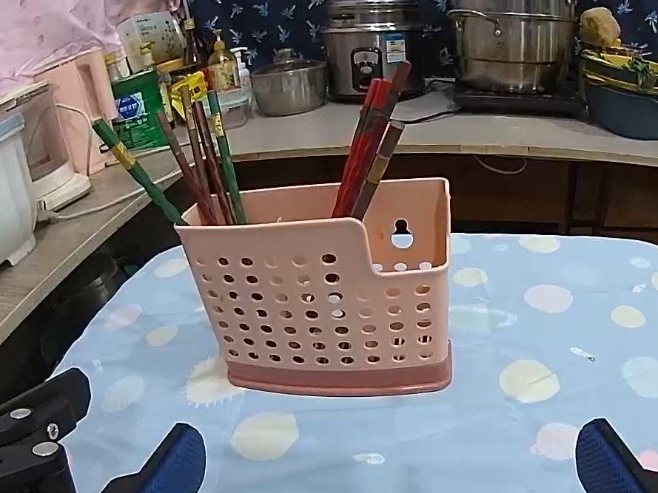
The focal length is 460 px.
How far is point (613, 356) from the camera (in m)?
0.351
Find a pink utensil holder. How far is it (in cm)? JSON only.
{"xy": [315, 302], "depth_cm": 30.3}
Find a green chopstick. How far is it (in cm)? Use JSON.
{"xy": [101, 126], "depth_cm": 22.3}
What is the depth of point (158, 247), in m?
0.822
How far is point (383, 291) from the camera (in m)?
0.296
